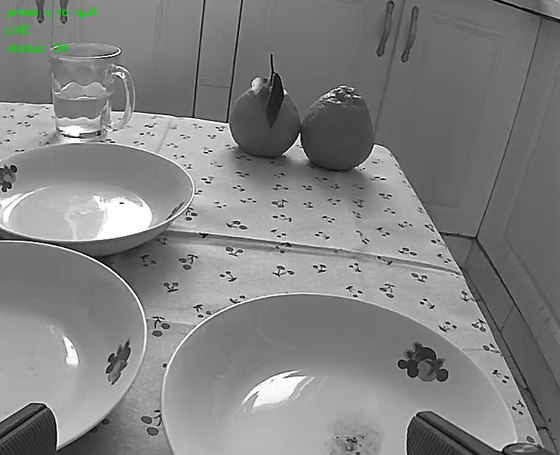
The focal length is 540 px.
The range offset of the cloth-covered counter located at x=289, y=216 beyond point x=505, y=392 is 0.166 m.
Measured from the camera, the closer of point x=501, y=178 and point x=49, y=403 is point x=49, y=403.
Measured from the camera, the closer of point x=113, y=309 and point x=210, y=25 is point x=113, y=309.
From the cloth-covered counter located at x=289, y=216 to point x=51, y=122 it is 0.326 m.
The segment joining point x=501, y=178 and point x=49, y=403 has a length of 1.421 m.
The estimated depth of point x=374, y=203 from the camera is 0.552 m.
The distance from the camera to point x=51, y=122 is 0.610 m.
